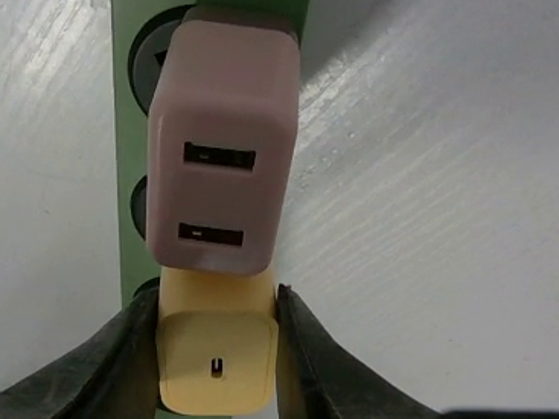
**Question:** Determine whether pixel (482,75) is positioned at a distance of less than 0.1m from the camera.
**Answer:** no

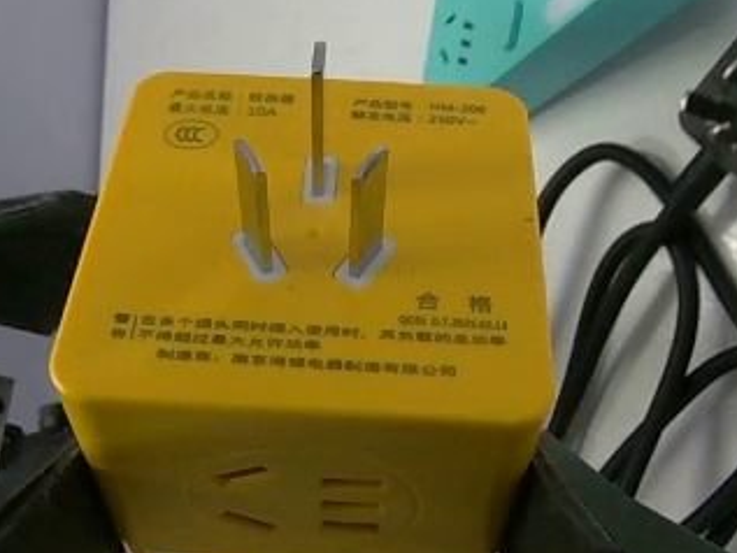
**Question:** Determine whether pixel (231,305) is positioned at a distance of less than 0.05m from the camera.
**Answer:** no

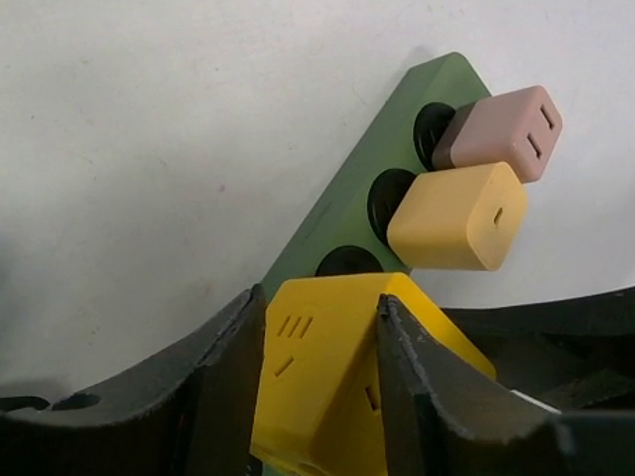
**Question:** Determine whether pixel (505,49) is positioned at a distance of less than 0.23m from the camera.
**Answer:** no

